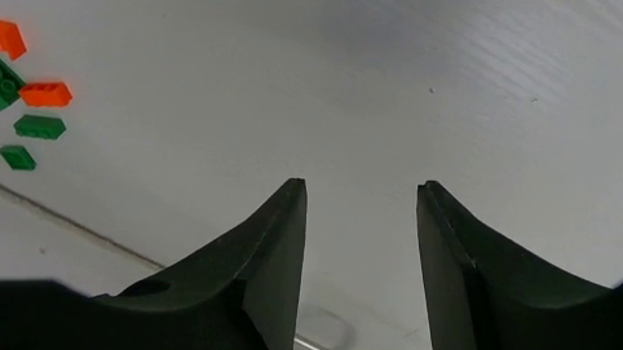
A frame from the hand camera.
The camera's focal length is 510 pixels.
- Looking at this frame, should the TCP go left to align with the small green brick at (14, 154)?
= yes
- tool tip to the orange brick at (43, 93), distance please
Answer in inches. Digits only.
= 7.8
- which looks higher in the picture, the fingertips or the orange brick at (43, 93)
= the orange brick at (43, 93)
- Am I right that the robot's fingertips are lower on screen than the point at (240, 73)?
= yes
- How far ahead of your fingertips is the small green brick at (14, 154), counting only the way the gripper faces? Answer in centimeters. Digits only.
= 9.9
